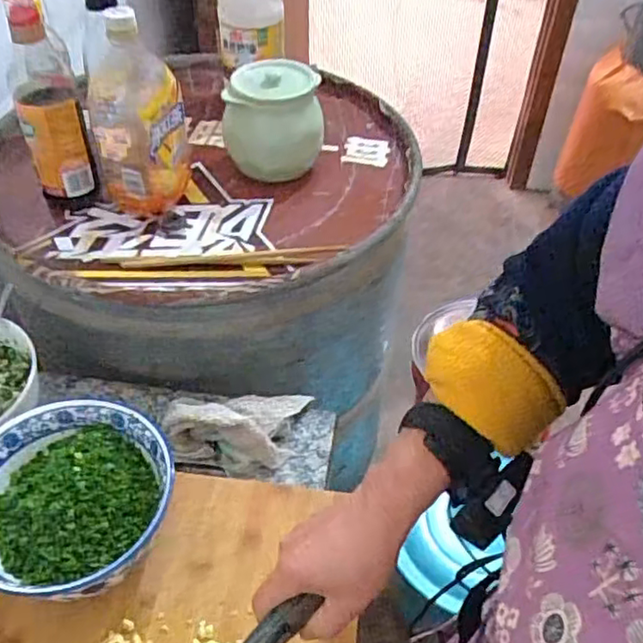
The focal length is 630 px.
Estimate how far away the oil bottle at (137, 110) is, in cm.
68.7
